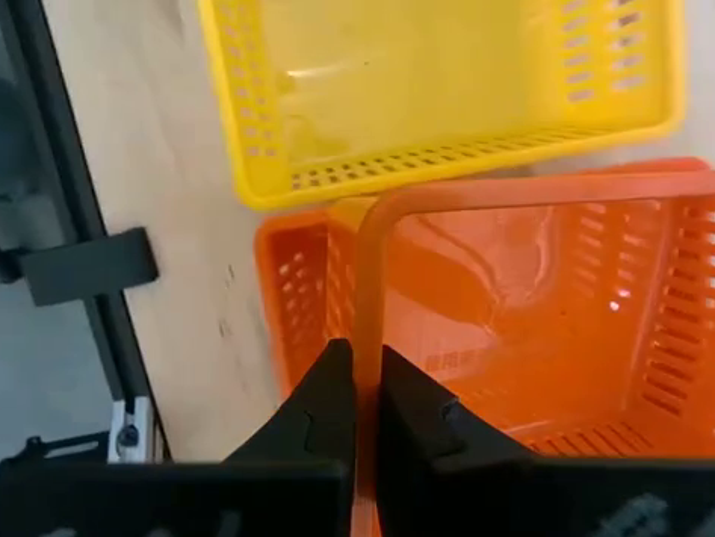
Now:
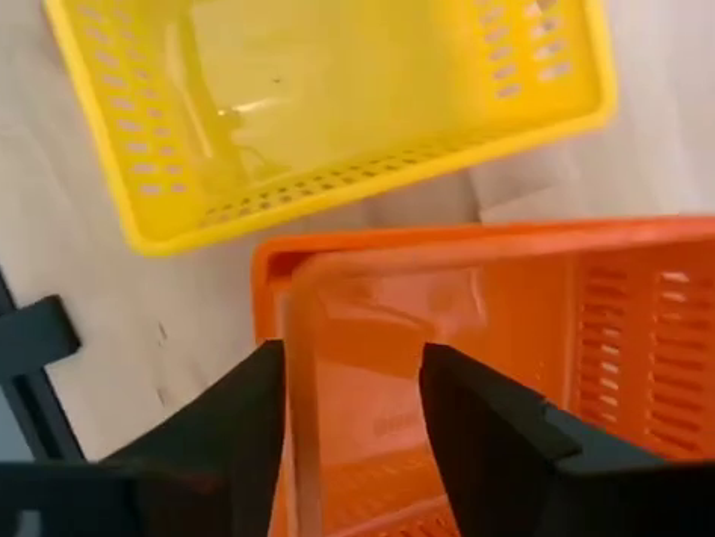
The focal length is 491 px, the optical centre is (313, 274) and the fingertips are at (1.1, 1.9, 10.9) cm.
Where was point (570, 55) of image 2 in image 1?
[645, 69]
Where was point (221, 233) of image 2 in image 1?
[303, 198]
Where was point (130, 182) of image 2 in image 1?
[243, 143]
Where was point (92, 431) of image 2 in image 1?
[158, 353]
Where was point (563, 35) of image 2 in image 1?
[640, 50]
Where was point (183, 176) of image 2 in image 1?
[274, 142]
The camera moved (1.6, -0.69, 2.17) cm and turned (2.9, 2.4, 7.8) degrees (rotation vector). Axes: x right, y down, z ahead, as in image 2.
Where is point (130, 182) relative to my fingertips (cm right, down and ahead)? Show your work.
In image 1: (243, 143)
Lens distortion: small
Corrected for the turn = (243, 143) rotated by (-2.9, -2.4, -7.8) degrees = (207, 180)
Parallax in x = 207 - 130 = 77 px
Pixels from centre = 207 - 313 = -106 px
Depth = (focal length * move right - pixels from centre * move ahead) / parallax = (491 * 1.6 - (-106) * 2.17) / 77 = (785.6 - (-230.02)) / 77 = 1015.62 / 77 = 13.2 cm
Right of the camera = (x - centre x) * depth / focal length = (130 - 313) * 13.2 / 491 = -4.9 cm
Down from the camera = (y - centre y) * depth / focal length = (182 - 274) * 13.2 / 491 = -2.5 cm
From the fingertips = (right, down, depth) - fingertips = (-4.9, -2.5, 13.2) - (1.1, 1.9, 10.9) = (-6.0, -4.4, 2.3) cm
Would closing now pinch that exact spot? no
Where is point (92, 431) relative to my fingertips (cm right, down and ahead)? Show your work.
In image 1: (158, 353)
Lens distortion: small
Corrected for the turn = (158, 353) rotated by (-2.9, -2.4, -7.8) degrees = (148, 402)
Parallax in x = 148 - 92 = 56 px
Pixels from centre = 148 - 313 = -165 px
Depth = (focal length * move right - pixels from centre * move ahead) / parallax = (491 * 1.6 - (-165) * 2.17) / 56 = (785.6 - (-358.05)) / 56 = 1143.65 / 56 = 20.4 cm
Right of the camera = (x - centre x) * depth / focal length = (92 - 313) * 20.4 / 491 = -9.2 cm
Down from the camera = (y - centre y) * depth / focal length = (431 - 274) * 20.4 / 491 = 6.5 cm
From the fingertips = (right, down, depth) - fingertips = (-9.2, 6.5, 20.4) - (1.1, 1.9, 10.9) = (-10.3, 4.6, 9.5) cm
Would closing now pinch that exact spot? no
